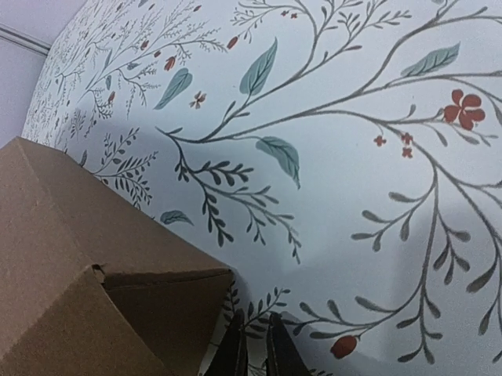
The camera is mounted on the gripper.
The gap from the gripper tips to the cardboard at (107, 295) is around 59 millimeters.
